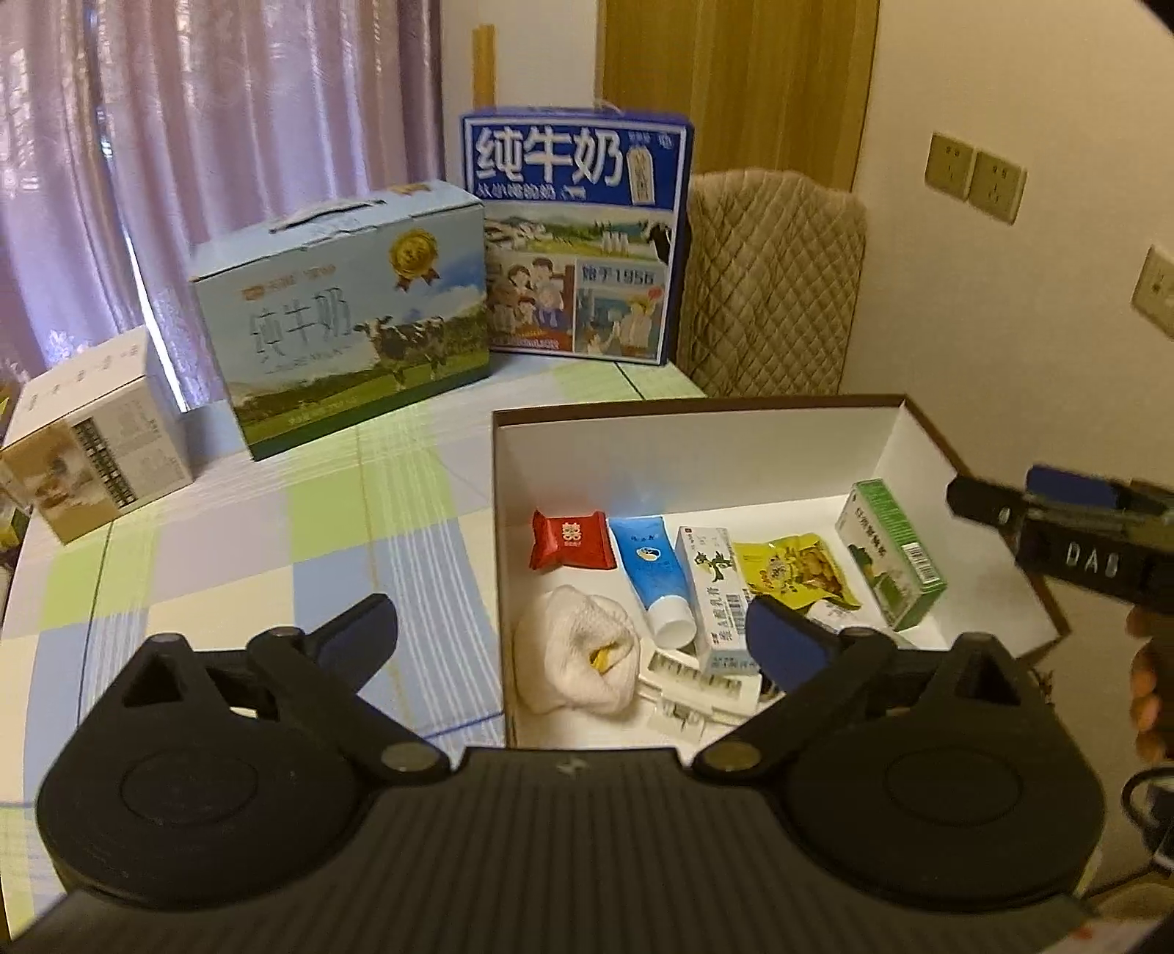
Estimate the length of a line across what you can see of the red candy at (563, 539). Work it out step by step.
Actual span: about 5.8 cm
Edge pixels: (535, 540), (609, 539)
Apparent span = sqrt((609 - 535)^2 + (540 - 539)^2) = 74 px
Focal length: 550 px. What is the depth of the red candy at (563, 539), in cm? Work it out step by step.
Depth = focal length * actual span / apparent span = 550 * 5.8 / 74 = 43.1 cm
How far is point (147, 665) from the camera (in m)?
0.067
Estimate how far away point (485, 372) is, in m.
0.586
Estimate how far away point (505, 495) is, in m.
0.413
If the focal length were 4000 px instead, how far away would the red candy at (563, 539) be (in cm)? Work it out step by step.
Depth = focal length * actual span / apparent span = 4000 * 5.8 / 74 = 313.5 cm
